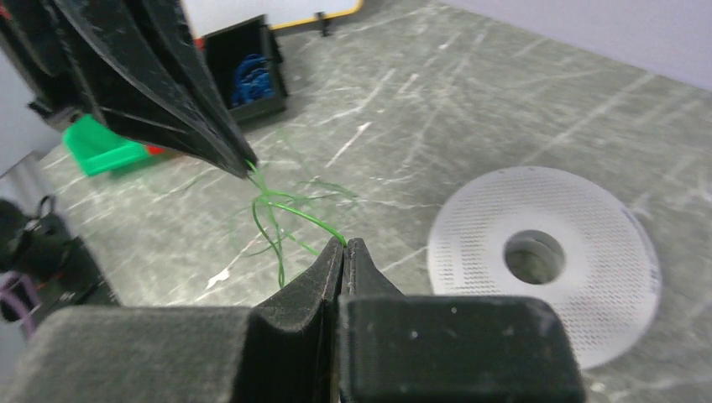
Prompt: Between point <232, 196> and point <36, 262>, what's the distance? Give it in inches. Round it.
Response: about 11 inches

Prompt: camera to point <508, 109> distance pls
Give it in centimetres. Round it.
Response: about 51 centimetres

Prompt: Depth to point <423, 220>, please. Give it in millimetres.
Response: about 458 millimetres

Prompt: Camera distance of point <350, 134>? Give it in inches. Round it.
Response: about 22 inches

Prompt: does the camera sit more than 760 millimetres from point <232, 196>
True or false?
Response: false

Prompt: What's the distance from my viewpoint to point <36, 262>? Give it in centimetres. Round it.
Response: about 52 centimetres

